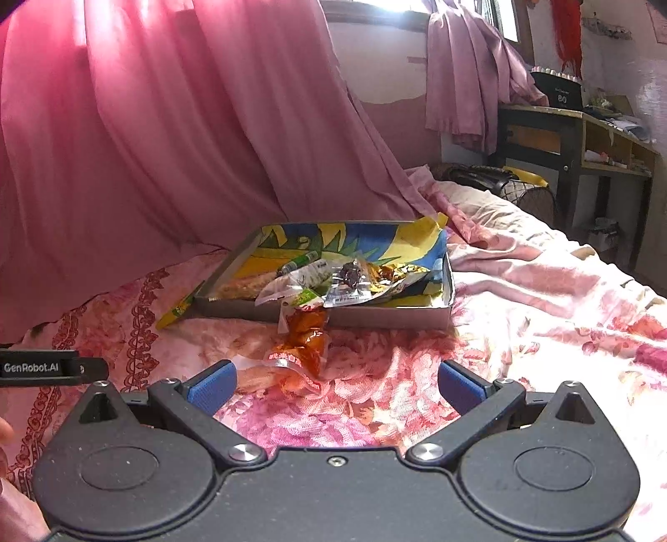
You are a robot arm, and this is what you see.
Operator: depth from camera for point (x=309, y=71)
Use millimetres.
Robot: I'd say 568 millimetres.
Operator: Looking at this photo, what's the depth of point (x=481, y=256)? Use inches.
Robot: Roughly 17.7 inches.
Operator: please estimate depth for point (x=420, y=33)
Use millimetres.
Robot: Estimated at 660 millimetres.
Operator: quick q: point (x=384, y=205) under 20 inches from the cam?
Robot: nope
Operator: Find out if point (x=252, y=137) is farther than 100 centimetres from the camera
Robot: nope
